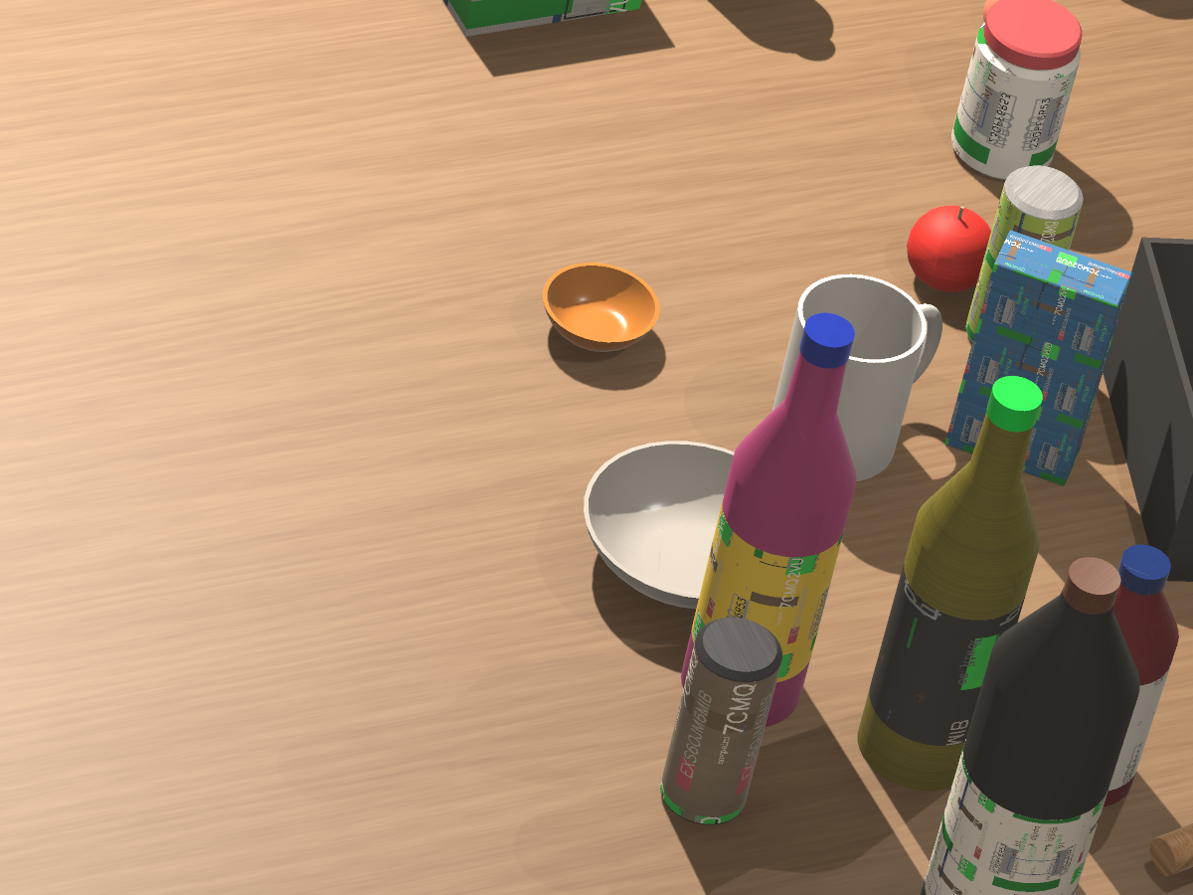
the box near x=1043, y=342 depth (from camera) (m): 3.6
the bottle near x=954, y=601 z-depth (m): 3.3
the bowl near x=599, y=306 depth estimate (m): 3.7
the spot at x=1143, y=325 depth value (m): 3.7
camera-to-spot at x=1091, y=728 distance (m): 3.2
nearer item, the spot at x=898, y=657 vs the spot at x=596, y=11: spot at x=898, y=657
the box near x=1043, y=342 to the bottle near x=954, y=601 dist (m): 0.3
